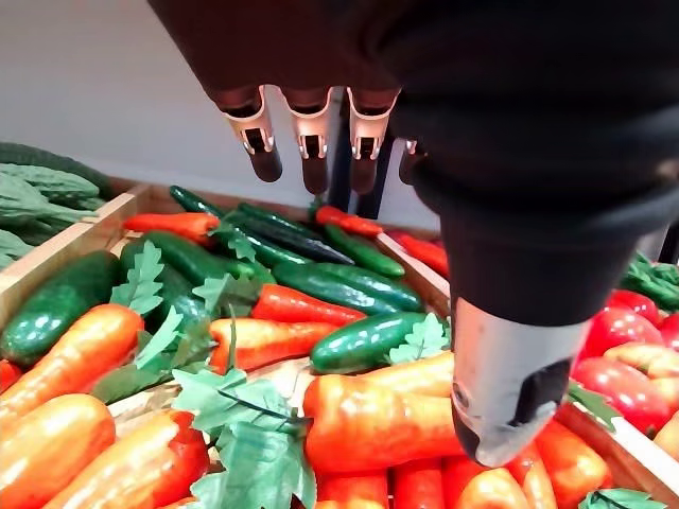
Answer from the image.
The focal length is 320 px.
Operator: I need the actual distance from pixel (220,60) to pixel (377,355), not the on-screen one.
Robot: Roughly 25.3 cm in a straight line.
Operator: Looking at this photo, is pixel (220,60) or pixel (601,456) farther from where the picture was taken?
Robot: That's pixel (601,456).
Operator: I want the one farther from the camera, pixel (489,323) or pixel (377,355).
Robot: Pixel (377,355), by depth.
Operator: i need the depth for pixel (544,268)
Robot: Roughly 6.0 cm.
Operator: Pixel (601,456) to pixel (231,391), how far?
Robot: Around 22.3 cm.
